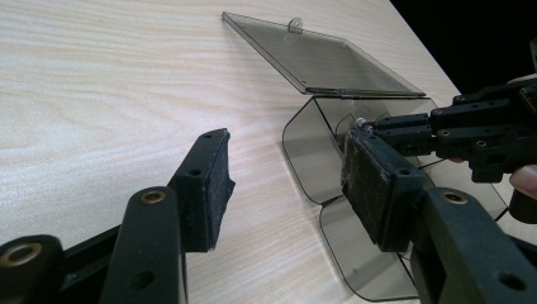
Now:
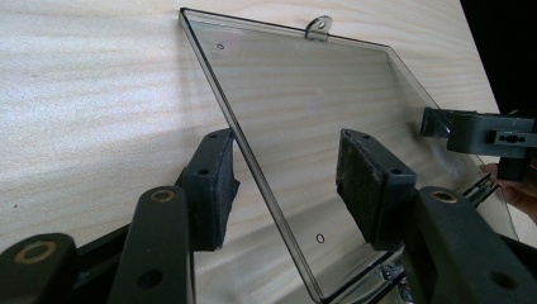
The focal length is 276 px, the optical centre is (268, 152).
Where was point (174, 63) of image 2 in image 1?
[222, 34]
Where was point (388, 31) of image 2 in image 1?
[346, 33]
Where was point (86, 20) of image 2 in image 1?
[185, 15]
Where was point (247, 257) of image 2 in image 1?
[272, 117]
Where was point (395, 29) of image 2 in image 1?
[351, 33]
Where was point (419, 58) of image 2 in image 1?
[374, 51]
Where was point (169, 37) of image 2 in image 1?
[218, 24]
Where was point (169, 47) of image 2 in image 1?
[219, 27]
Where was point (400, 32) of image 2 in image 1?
[356, 35]
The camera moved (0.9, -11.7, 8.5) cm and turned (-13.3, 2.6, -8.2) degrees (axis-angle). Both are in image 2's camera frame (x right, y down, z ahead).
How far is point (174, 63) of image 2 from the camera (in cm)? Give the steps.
Same point in image 1: (222, 34)
Lens distortion: small
Without the rotation = (222, 34) rotated by (13.3, -2.6, 8.2) degrees = (226, -61)
Disparity in y = -61 − 63 = -124 px
Pixels from centre = -61 − 152 = -213 px
Depth = (focal length × move down − pixels from centre × move ahead) / disparity = (276 × (-11.7) − (-213) × 8.5) / (-124) = (-3229.2 − (-1810.5)) / (-124) = -1418.7 / (-124) = 11.4 cm
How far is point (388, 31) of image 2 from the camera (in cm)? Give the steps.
Same point in image 1: (346, 33)
Lens distortion: small
Without the rotation = (346, 33) rotated by (13.3, -2.6, 8.2) degrees = (365, -36)
Disparity in y = -36 − 31 = -67 px
Pixels from centre = -36 − 152 = -188 px
Depth = (focal length × move down − pixels from centre × move ahead) / disparity = (276 × (-11.7) − (-188) × 8.5) / (-67) = (-3229.2 − (-1598)) / (-67) = -1631.2 / (-67) = 24.3 cm
